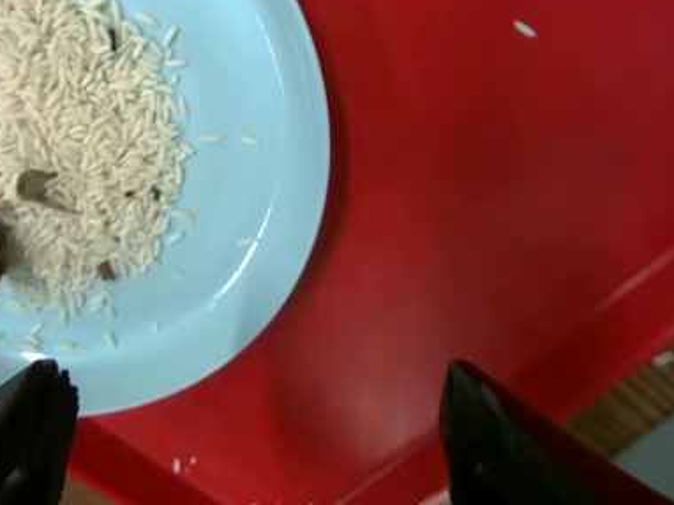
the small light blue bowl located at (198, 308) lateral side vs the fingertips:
left
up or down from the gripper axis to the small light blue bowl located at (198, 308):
down
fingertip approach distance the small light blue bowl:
0.085 metres
